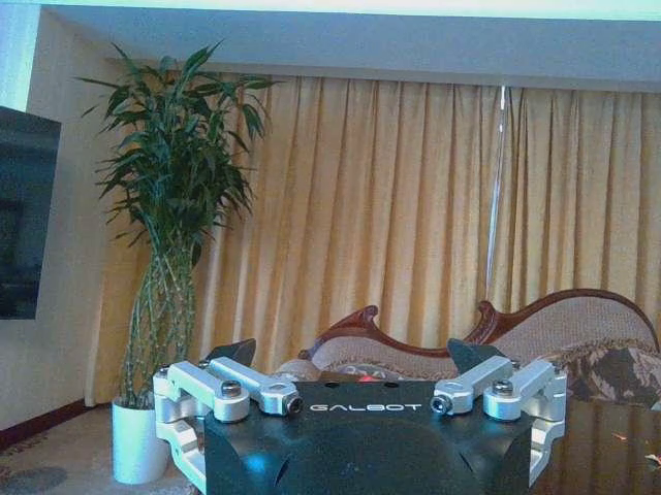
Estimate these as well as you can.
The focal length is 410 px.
The point at (478, 261) is at a depth of 8.2 feet.
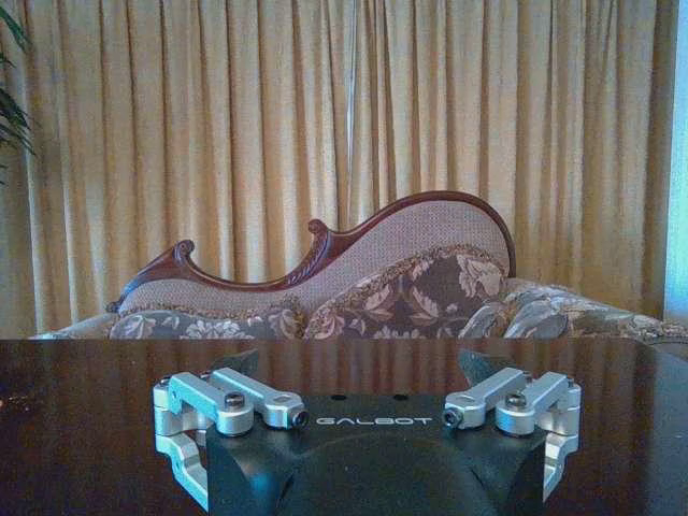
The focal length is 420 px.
The point at (541, 241) is at a depth of 7.4 feet.
